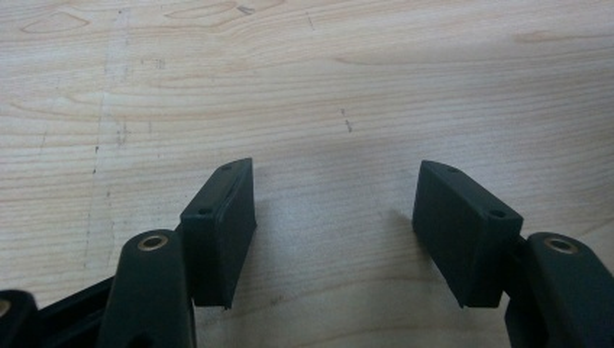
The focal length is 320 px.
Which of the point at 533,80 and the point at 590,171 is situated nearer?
the point at 590,171

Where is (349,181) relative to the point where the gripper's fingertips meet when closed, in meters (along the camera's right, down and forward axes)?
(0.007, -0.004, 0.009)

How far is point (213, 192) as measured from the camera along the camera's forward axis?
3.05 inches

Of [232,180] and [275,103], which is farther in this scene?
[275,103]

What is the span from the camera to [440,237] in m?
0.083

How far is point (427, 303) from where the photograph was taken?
0.103 m

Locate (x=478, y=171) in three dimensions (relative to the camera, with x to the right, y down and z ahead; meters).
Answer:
(0.068, -0.001, 0.124)

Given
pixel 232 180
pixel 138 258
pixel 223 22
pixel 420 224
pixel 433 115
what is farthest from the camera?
pixel 223 22

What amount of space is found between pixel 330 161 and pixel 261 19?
0.300 feet

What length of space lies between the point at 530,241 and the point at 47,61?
204 millimetres

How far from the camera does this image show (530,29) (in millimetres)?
162

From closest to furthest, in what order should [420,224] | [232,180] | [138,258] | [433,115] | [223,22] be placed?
[138,258] → [232,180] → [420,224] → [433,115] → [223,22]

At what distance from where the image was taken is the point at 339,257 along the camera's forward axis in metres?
0.110

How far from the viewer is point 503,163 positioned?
12.6 centimetres

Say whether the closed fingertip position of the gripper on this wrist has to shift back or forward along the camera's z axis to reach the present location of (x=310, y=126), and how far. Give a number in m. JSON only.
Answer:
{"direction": "forward", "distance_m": 0.020}

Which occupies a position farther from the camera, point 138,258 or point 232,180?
point 232,180

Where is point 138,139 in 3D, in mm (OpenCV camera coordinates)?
(-71, -14, 131)

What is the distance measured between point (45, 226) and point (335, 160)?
0.110 metres

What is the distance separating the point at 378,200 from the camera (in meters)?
0.119

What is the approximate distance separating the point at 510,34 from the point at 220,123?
0.501 ft

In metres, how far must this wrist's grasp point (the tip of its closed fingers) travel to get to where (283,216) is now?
0.020

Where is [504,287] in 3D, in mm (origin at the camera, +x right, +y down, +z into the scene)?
(45, 26, 71)

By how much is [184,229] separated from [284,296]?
0.161ft

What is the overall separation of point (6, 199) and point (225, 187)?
101 millimetres

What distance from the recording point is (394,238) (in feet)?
0.369

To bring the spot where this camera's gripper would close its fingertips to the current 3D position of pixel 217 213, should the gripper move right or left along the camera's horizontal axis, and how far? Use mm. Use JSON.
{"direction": "left", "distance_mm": 29}

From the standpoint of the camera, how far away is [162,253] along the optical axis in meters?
0.063
